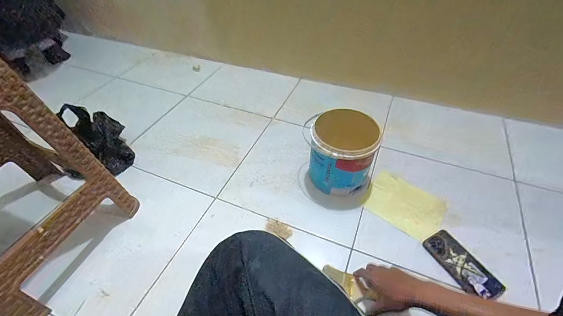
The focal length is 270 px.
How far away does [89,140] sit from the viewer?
2.731 feet

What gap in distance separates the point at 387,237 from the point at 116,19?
1.625 m

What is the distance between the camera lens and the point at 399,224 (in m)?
0.738

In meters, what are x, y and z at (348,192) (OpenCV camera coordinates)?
(0.193, 0.100, 0.785)

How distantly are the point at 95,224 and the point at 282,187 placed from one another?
2.128 ft

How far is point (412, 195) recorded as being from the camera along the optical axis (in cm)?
79.6

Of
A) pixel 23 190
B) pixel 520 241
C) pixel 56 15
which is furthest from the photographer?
pixel 56 15

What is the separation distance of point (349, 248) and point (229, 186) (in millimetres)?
395

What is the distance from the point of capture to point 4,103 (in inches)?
17.85

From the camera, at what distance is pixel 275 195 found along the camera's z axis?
826mm

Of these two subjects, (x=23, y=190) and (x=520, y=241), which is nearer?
(x=520, y=241)

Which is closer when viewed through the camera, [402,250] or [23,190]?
[402,250]

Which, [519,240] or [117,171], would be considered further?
[117,171]

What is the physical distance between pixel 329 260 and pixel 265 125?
0.541 m

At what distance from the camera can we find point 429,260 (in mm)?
669

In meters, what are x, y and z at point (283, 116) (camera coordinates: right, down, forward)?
(0.008, -0.158, 1.050)

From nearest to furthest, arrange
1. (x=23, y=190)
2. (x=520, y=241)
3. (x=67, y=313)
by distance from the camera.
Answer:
1. (x=67, y=313)
2. (x=520, y=241)
3. (x=23, y=190)

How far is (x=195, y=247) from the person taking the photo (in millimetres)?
684

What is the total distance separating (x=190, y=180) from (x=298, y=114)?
0.467m

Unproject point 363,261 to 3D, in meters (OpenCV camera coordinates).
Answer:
(0.205, 0.259, 0.684)

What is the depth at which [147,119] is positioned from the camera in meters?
1.414

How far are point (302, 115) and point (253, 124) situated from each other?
0.191 meters

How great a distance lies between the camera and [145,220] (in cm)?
75.5
